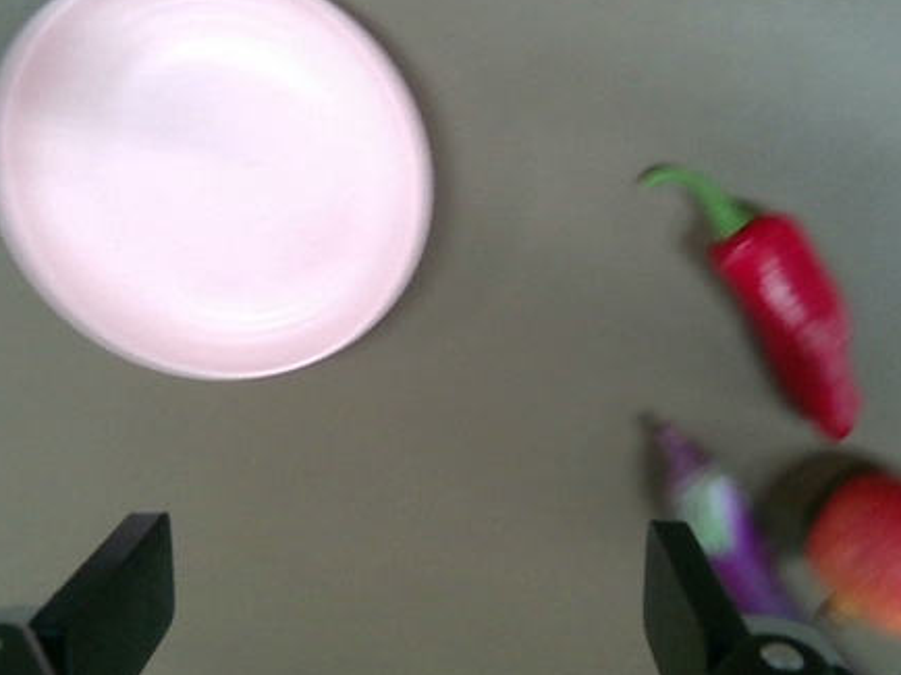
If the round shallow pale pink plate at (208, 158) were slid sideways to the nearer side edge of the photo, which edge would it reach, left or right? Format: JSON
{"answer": "left"}
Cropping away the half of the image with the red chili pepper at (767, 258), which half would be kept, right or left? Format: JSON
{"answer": "left"}
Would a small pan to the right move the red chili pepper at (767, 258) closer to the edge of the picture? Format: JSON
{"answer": "no"}
